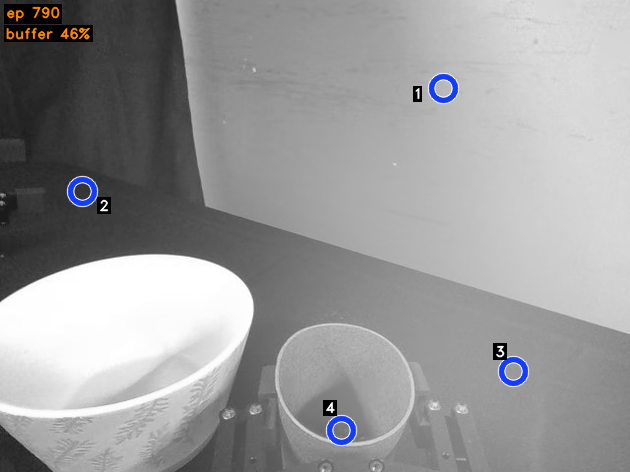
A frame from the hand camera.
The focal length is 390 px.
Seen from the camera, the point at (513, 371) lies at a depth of 11.2 inches.
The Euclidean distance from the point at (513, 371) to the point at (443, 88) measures 18.8 inches.
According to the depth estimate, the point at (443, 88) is 24.3 inches from the camera.
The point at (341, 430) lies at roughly 6.7 inches from the camera.
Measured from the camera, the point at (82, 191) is 23.3 inches away.
